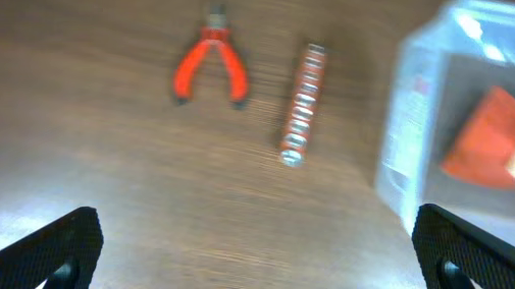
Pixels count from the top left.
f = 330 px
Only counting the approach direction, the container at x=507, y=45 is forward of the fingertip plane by 8.6 inches.
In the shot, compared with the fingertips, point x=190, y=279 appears lower.
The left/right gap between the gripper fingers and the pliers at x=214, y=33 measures 1.8 inches to the left.
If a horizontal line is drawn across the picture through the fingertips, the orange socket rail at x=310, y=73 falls above it.
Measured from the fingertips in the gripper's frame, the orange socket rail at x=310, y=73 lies 1.9 inches to the right, 1.7 inches down and 9.4 inches forward.
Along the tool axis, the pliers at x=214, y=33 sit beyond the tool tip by 10.2 inches.
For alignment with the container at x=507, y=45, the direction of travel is right.
